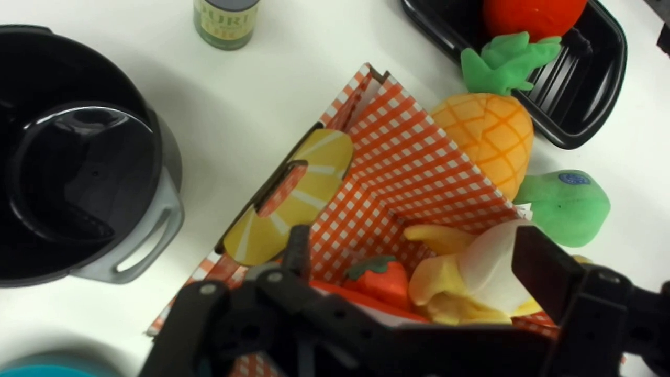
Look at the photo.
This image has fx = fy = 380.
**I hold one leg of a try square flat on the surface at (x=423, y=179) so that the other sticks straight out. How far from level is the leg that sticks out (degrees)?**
15

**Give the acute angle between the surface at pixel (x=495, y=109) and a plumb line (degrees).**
60

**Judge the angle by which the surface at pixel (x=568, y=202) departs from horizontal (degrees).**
31

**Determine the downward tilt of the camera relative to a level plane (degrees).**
71

